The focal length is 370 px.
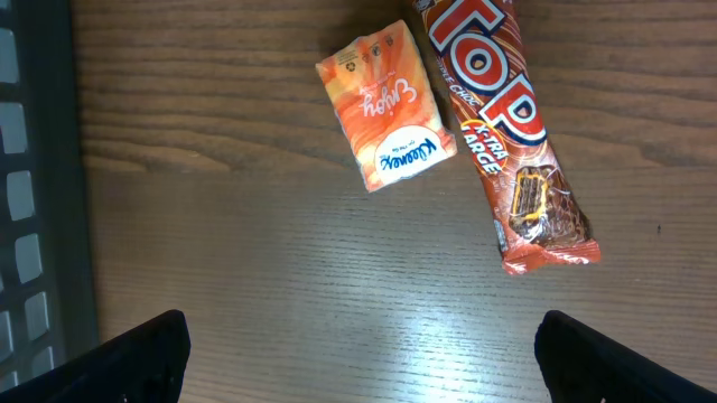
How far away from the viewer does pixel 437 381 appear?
0.242m

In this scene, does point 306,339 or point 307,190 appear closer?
point 307,190

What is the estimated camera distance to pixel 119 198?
0.813ft

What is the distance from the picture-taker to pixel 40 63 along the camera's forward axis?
0.205 m

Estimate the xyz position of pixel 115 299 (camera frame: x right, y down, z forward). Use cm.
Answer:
(-17.9, 7.1, 26.4)

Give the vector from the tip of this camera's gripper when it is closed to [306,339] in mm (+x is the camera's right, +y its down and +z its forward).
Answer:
(-36, 61, 154)

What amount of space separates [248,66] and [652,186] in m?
0.243

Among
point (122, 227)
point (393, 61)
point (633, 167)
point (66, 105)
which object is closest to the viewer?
point (393, 61)

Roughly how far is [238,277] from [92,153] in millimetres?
129

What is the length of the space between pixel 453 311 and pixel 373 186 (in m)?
0.101

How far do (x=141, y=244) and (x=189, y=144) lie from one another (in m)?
0.081

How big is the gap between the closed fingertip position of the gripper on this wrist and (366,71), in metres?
0.135

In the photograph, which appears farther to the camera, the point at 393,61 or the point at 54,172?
the point at 54,172

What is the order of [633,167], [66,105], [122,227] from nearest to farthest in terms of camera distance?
[633,167] < [66,105] < [122,227]

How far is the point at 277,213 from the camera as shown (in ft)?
0.769

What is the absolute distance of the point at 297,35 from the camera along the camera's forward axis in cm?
21.1

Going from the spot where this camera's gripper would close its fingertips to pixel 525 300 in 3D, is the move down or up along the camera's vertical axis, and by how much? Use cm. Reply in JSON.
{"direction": "down", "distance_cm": 2.7}

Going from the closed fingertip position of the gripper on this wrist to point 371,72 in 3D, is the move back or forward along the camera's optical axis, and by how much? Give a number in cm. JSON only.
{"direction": "forward", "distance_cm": 8.9}

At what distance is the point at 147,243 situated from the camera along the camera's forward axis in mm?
251

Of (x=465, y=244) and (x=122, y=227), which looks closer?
(x=465, y=244)

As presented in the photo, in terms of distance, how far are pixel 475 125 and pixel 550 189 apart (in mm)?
51

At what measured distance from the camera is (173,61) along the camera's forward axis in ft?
0.736

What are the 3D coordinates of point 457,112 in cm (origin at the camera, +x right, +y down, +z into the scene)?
(5.4, -5.0, 20.1)

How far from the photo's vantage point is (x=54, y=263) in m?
0.221

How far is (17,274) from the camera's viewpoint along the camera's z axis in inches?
7.71

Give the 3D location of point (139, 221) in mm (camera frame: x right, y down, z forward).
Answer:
(-152, 13, 249)

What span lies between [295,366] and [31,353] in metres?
0.154
